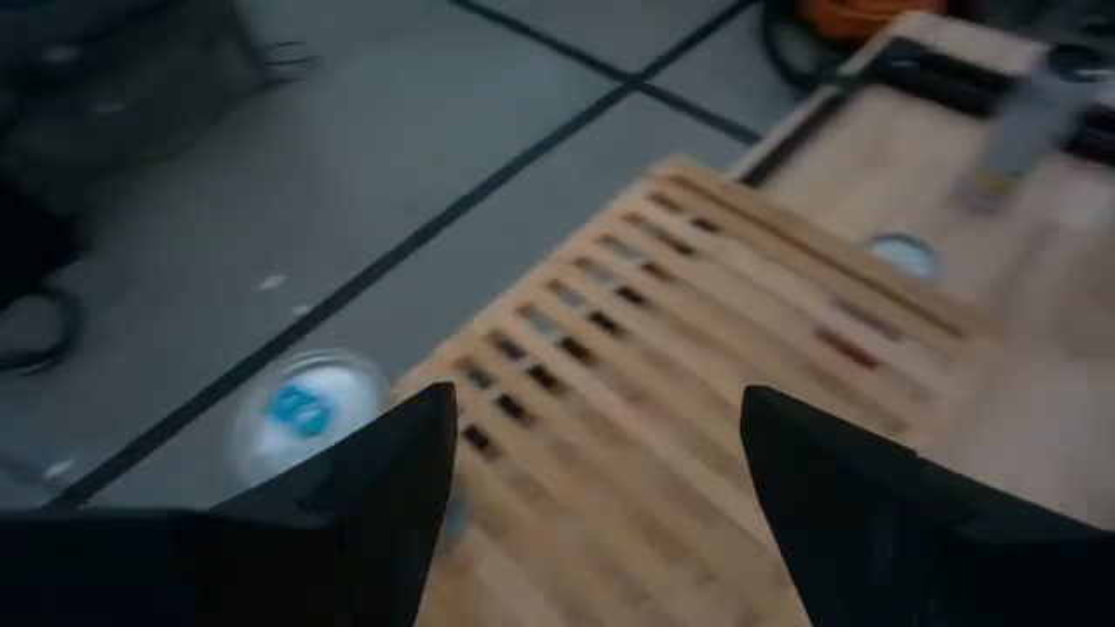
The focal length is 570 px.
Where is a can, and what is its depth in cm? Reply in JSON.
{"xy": [1051, 96], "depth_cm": 48.6}
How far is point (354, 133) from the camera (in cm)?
218.0
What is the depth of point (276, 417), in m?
0.194
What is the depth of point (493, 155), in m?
2.027
